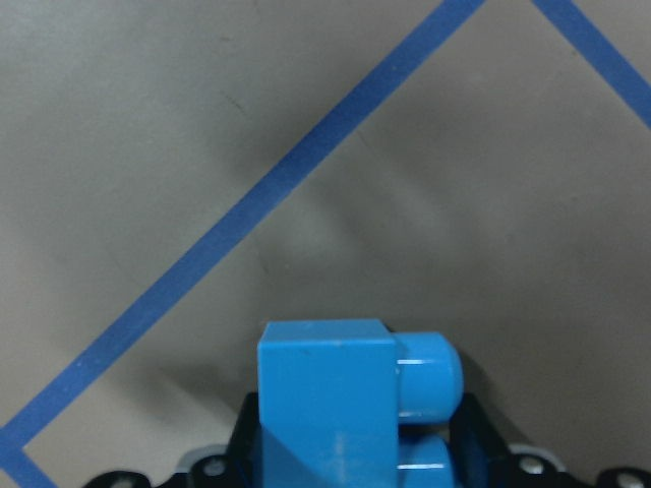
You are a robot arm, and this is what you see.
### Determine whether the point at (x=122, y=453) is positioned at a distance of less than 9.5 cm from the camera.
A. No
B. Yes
A

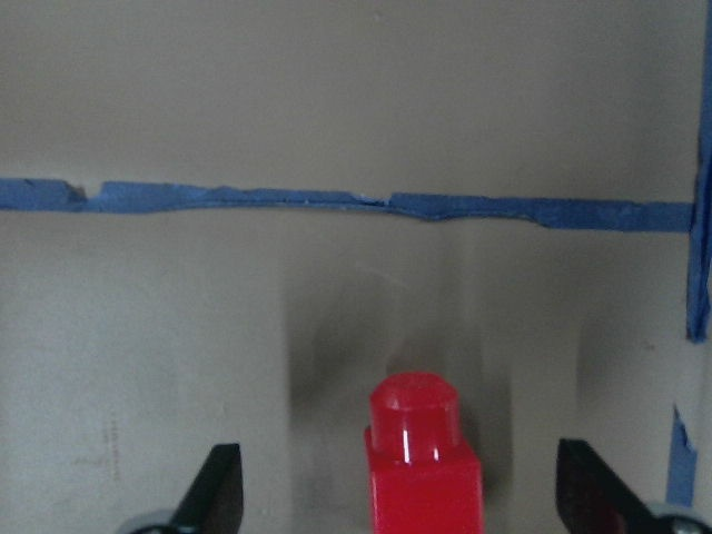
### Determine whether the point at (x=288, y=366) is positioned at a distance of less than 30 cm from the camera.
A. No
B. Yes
B

